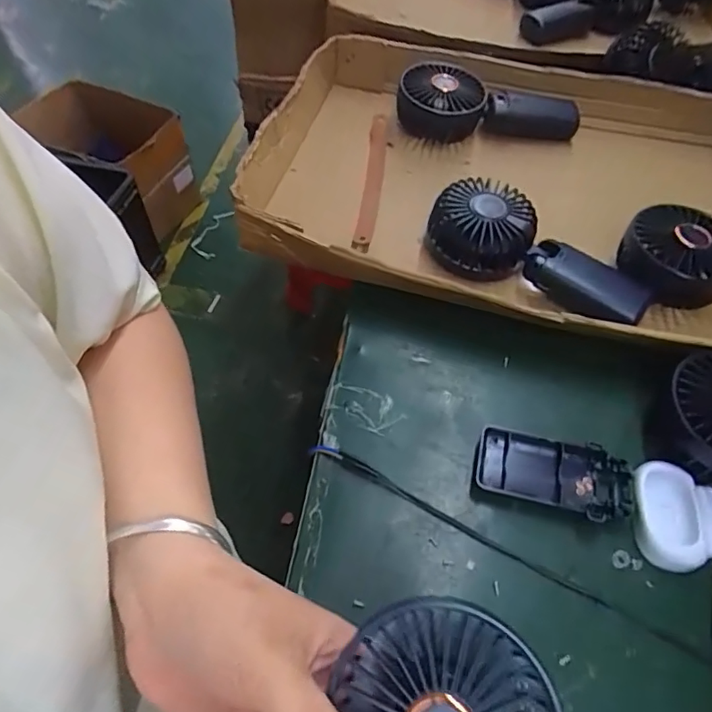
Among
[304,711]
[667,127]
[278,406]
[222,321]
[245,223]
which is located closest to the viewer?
[304,711]

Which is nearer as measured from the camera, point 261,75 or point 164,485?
point 164,485

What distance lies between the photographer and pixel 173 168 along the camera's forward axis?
52.85 inches

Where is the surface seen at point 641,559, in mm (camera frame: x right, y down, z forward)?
(170, 121, 310)

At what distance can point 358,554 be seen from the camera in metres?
0.312

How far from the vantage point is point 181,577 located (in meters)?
0.229

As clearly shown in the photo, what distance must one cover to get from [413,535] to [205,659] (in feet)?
0.474

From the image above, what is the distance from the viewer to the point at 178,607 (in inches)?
8.68

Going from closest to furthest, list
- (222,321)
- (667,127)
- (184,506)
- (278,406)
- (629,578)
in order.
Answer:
1. (184,506)
2. (629,578)
3. (667,127)
4. (278,406)
5. (222,321)

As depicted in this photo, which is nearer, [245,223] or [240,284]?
[245,223]

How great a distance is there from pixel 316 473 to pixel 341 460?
0.060 feet

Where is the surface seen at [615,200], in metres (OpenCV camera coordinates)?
(0.271, -0.162, 0.544)

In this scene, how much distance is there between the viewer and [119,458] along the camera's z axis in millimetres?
264

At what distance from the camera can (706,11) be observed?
2.301 ft

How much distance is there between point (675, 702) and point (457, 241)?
31.9cm

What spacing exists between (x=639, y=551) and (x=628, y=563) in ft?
0.036

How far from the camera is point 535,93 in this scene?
1.795 ft

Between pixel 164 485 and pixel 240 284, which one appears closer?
pixel 164 485

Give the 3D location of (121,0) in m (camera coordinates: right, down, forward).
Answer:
(-0.927, -1.403, 2.052)

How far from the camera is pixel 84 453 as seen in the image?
24.5 centimetres

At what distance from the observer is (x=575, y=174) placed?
0.547 meters

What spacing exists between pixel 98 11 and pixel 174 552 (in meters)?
2.515

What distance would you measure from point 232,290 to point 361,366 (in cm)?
107.8
